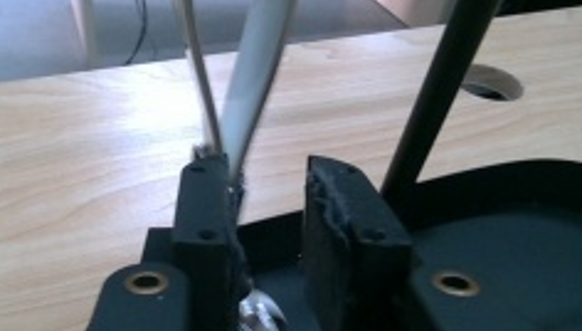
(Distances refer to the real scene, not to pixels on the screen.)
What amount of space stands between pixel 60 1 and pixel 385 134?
1.845m

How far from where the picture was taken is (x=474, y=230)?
0.905 feet

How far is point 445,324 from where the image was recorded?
0.067m

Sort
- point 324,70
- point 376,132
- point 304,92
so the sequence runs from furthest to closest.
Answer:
point 324,70
point 304,92
point 376,132

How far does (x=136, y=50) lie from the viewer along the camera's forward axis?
1602 millimetres

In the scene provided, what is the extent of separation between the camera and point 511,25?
496 mm

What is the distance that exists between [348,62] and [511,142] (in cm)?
12.3

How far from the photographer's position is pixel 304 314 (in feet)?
0.727

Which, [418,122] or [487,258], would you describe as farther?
[487,258]

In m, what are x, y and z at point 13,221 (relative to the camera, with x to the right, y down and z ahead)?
(-0.133, 0.026, 0.240)

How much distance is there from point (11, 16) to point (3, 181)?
68.73 inches

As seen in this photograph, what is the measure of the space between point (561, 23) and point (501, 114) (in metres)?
0.193

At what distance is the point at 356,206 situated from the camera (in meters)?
0.091

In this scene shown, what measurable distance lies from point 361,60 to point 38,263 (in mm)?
274

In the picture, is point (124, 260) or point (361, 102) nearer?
point (124, 260)

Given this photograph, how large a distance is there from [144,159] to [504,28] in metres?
0.348

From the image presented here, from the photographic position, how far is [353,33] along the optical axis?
2.011 metres

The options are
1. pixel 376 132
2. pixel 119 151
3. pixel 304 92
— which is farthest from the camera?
pixel 304 92

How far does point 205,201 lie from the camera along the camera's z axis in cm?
8.8

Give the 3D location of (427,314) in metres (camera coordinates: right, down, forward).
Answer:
(0.017, 0.019, 0.069)

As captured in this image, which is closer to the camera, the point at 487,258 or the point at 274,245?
the point at 274,245

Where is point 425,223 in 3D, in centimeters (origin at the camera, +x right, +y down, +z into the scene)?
(6.4, 2.8, 27.0)

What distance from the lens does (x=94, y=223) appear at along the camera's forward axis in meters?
0.247
